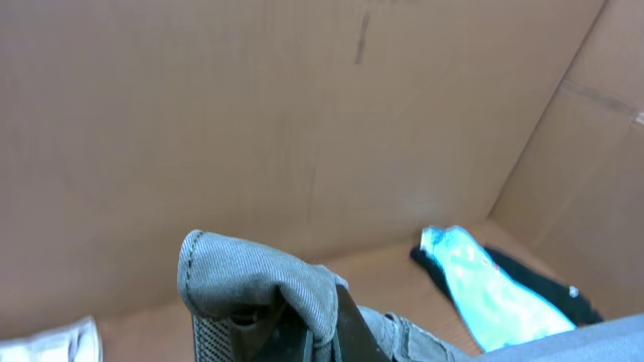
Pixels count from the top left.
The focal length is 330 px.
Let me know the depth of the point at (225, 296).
It's 8.1 cm away.
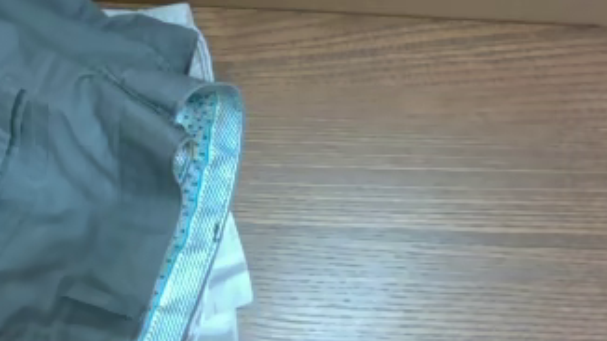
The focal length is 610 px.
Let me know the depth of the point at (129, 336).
It's 30.6 cm away.
